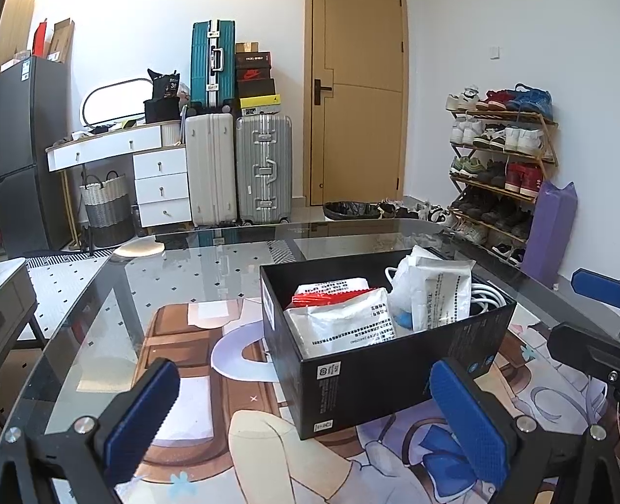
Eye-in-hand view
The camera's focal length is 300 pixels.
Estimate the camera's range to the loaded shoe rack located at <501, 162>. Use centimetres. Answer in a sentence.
It's about 142.7 cm away.

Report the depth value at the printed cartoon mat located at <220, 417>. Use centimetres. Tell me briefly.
Roughly 18.1 cm from the viewpoint.

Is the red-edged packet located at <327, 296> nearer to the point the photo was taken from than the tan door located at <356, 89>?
yes

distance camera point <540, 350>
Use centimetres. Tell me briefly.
Maybe 23.8 cm.

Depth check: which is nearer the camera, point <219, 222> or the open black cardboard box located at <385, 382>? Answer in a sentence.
The open black cardboard box located at <385, 382> is closest.

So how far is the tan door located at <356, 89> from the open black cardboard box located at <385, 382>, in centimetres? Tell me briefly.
approx 250.4 cm

